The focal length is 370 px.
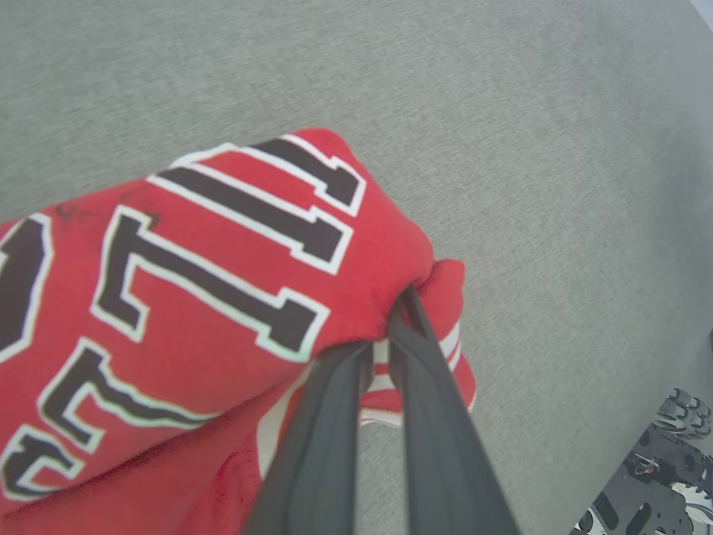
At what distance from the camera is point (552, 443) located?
21.9 cm

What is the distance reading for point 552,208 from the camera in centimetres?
24.4

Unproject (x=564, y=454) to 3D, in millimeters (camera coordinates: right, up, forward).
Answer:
(132, -120, 221)

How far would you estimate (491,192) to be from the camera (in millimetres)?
234

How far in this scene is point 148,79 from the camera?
20.3 centimetres

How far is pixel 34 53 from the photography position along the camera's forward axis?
196 mm

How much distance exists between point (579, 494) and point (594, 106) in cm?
29.4

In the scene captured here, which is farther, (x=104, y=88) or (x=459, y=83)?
(x=459, y=83)

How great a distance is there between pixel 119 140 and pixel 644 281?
35.8 centimetres

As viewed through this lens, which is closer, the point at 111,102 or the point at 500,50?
the point at 111,102

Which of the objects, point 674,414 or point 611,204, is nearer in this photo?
point 611,204

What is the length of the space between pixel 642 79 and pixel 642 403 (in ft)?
0.964

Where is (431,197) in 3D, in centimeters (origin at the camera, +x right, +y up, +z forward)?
(4.7, 4.4, 22.3)

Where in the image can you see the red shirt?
(167,371)

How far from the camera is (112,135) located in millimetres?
191

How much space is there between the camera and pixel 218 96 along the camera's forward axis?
20.7 cm

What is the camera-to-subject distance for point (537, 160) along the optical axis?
0.250 m

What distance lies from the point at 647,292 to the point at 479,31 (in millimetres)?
243
